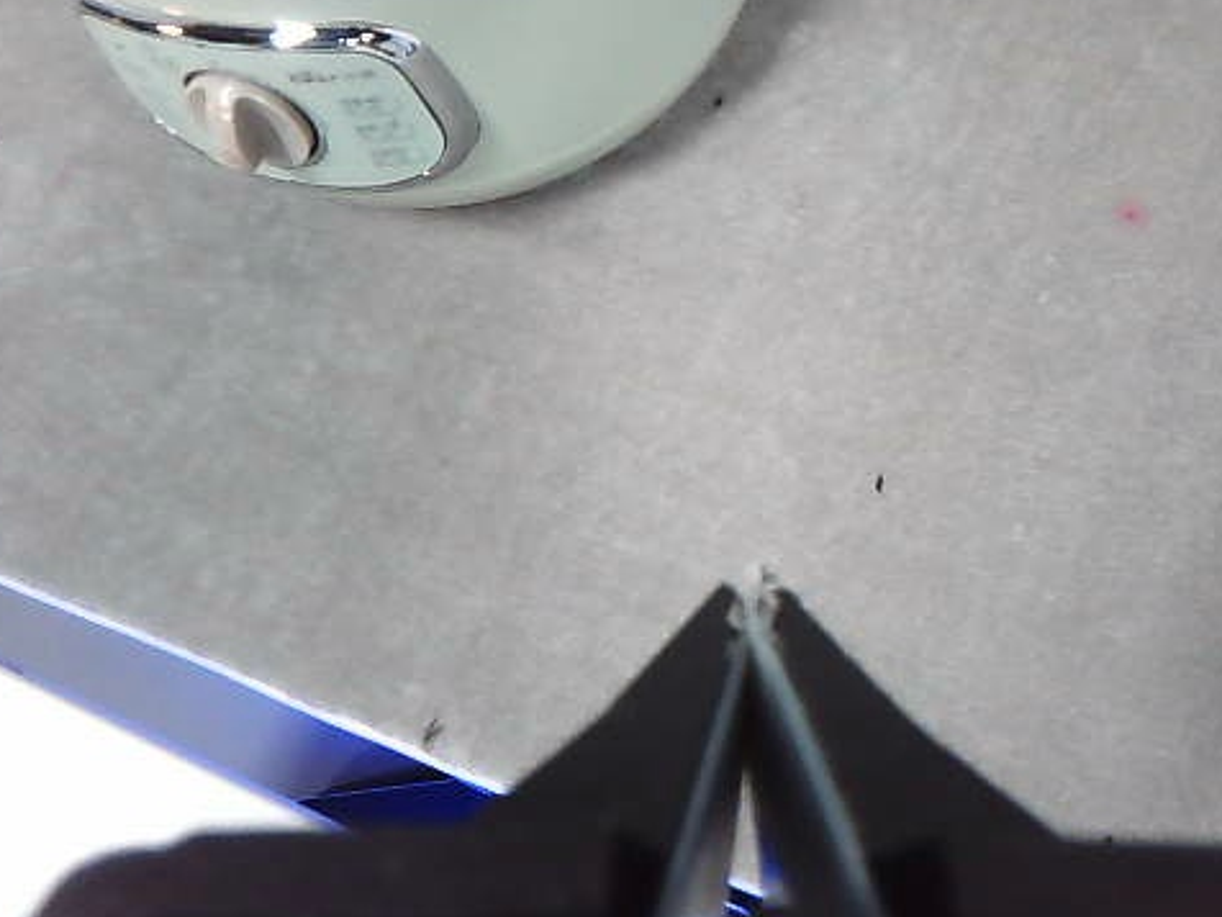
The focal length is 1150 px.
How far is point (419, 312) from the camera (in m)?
0.419
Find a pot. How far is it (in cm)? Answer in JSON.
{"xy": [442, 44], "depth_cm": 33.6}
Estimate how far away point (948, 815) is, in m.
0.082
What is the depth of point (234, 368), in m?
0.417
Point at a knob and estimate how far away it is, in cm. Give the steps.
Position in the image: (255, 127)
Opposite edges: (186, 102), (315, 153)
Apparent size = √((315 − 186)² + (153 − 102)²) = 139 px
True size ≈ 4.3 cm
Depth = focal length × true size ÷ apparent size = 1150 × 4.3 ÷ 139 = 35.6 cm
